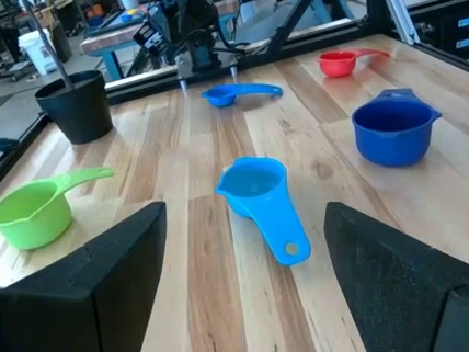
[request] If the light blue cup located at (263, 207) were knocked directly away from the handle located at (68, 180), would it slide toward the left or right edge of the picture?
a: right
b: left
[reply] a
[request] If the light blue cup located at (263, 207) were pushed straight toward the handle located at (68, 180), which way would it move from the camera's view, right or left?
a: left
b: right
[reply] a
